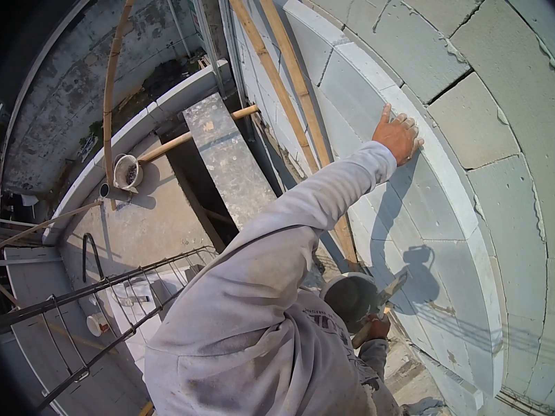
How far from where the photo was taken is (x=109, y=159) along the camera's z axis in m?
1.055

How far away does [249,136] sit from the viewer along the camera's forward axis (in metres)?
2.365

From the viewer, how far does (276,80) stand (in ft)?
2.149

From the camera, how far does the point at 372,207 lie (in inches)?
31.10

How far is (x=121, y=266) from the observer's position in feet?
4.692

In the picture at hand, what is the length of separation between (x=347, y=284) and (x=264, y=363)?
34.98 inches

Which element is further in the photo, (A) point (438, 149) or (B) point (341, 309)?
(B) point (341, 309)

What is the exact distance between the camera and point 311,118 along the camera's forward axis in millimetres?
695

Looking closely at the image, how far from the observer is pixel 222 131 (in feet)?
4.501

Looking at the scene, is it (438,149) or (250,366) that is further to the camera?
(438,149)

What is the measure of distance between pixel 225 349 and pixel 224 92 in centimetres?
191.5

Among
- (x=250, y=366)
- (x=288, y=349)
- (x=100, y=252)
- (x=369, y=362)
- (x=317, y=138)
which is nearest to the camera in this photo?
(x=250, y=366)

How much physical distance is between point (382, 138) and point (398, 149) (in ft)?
0.132

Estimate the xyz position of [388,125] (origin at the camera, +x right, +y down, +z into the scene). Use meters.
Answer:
(0.216, -0.167, 0.360)

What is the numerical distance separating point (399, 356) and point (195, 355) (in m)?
2.477

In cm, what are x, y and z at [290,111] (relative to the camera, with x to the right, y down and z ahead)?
(4.2, -35.7, 73.7)

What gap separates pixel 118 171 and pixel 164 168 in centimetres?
42.3

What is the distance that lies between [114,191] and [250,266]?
1.565 m

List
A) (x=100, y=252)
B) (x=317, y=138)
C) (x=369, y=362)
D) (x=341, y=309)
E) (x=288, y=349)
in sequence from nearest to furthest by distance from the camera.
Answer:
(x=288, y=349) → (x=369, y=362) → (x=317, y=138) → (x=341, y=309) → (x=100, y=252)

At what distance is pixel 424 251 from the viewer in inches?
23.12

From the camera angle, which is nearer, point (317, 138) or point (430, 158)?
point (430, 158)

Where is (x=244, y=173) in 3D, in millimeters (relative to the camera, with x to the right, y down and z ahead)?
(-209, -220, 1333)

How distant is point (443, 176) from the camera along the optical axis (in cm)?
38.6
